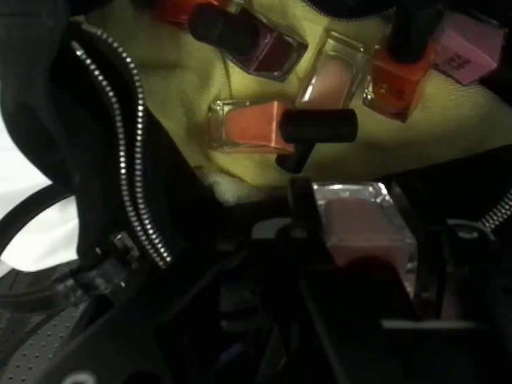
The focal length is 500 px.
- Counting items across the picture from one side, which side, right or left, should you count from for the pink bottle @ (x=468, y=37) to be counted before the maroon bottle @ (x=262, y=46)?
(A) left (B) right
- B
- If you cut the photo vertically between the maroon bottle @ (x=262, y=46) and the pink bottle @ (x=468, y=37), would the pink bottle @ (x=468, y=37) be on the left-hand piece?
(A) no (B) yes
- A
